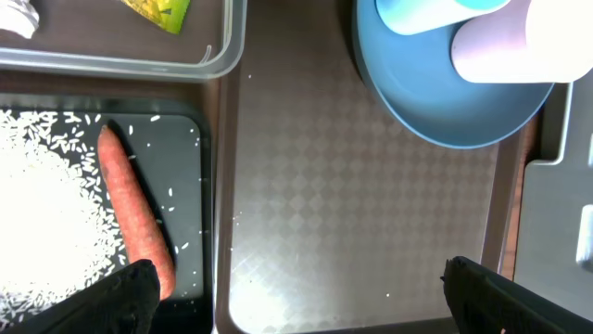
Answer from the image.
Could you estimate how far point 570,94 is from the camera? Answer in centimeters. 28.8 cm
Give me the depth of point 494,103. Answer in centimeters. 27.9 cm
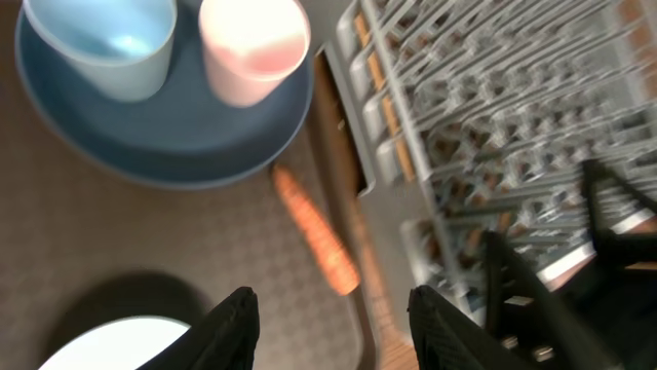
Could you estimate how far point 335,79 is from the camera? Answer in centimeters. 34.4 cm
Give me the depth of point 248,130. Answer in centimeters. 29.5 cm
